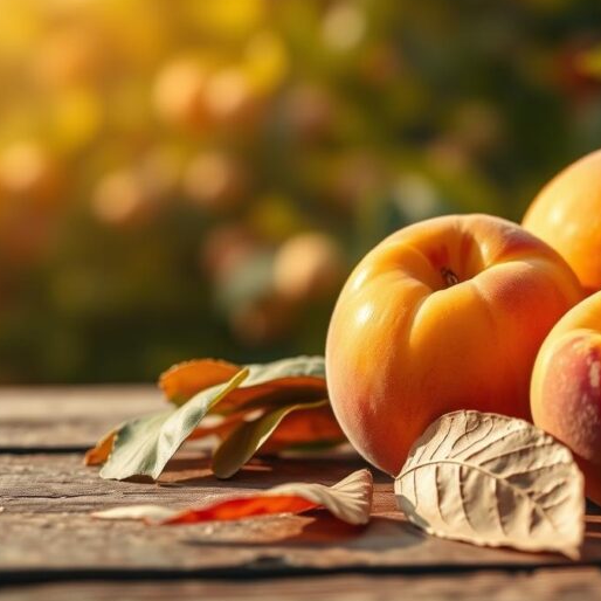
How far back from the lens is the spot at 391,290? Its depth is about 50.1 centimeters.
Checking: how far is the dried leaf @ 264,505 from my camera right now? It's about 46.1 centimeters away.
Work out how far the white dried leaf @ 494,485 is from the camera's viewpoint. It's 45.8 centimeters away.
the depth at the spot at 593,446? Looks like 46.2 centimeters.
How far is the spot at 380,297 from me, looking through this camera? 50.1 centimeters, roughly.
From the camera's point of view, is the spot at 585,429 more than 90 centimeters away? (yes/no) no
